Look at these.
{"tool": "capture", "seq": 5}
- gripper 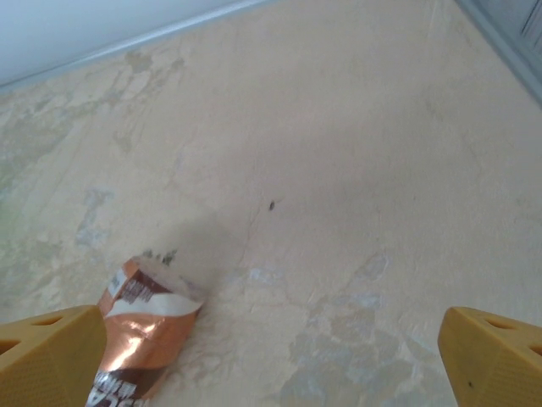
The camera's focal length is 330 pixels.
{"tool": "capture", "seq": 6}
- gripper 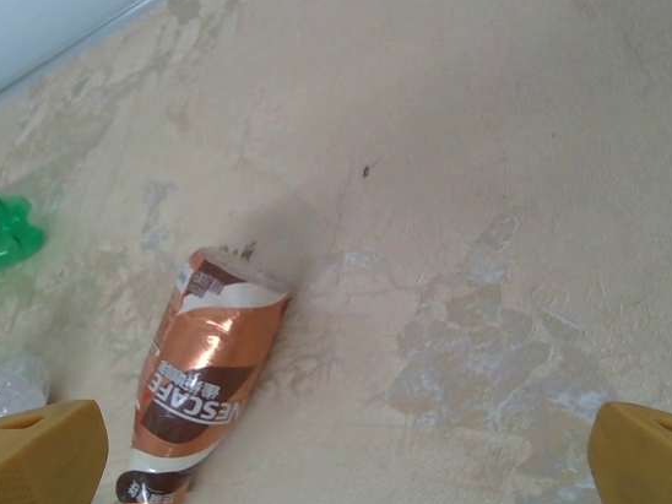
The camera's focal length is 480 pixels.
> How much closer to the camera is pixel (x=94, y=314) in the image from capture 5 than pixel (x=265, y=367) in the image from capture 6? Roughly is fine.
191mm.
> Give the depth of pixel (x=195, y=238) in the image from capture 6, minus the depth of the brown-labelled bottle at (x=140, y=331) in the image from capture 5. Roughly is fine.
152mm.
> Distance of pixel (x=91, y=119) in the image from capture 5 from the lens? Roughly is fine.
~354mm.
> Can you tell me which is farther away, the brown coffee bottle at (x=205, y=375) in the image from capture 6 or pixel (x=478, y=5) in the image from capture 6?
Pixel (x=478, y=5) in the image from capture 6.
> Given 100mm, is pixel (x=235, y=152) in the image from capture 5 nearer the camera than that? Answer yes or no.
No.
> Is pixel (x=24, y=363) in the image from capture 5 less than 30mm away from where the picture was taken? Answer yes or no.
No.
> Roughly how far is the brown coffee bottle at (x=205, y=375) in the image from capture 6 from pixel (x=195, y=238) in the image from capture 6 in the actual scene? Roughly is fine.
~125mm.
